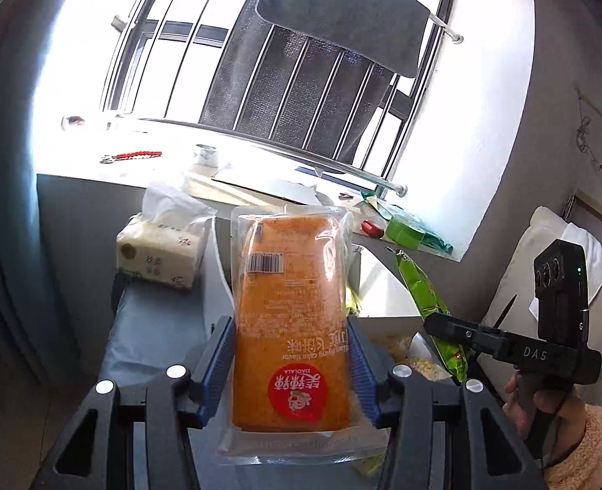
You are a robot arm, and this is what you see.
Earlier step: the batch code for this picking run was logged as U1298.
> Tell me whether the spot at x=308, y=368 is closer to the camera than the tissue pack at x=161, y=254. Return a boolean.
true
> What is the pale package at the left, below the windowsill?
A pack of tissues
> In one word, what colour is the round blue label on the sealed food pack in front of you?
Red
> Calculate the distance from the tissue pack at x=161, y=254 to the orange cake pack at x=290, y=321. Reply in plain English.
~30.2cm
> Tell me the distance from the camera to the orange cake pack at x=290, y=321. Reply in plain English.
Its depth is about 10.8cm.
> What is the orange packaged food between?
The orange packaged food is between the two black jaws of your gripper.
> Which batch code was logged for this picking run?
The batch code logged for this picking run was U1298.
